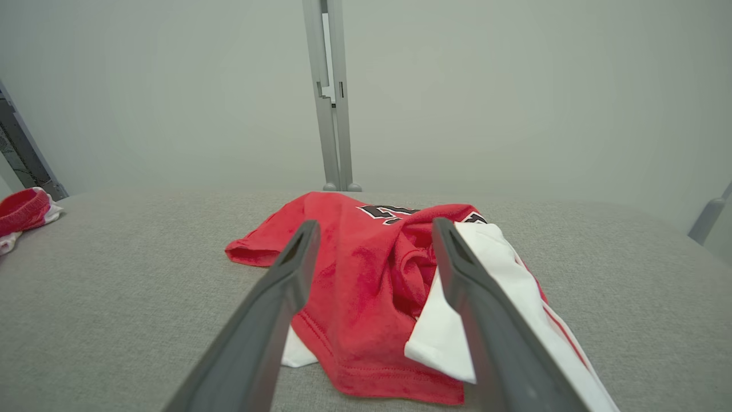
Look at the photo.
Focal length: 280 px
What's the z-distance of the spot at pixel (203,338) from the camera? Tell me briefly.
Depth: 23.3 centimeters.

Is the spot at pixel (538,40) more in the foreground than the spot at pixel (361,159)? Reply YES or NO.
YES

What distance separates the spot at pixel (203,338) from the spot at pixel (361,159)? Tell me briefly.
Estimated: 58.3 centimeters.

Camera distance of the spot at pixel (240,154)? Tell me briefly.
Estimated at 79.1 centimeters.

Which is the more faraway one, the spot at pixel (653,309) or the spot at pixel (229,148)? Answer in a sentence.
The spot at pixel (229,148) is the farther one.

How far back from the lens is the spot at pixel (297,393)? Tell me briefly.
Around 19.6 centimeters.

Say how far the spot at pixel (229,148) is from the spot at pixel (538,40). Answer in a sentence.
The distance is about 78.8 centimeters.

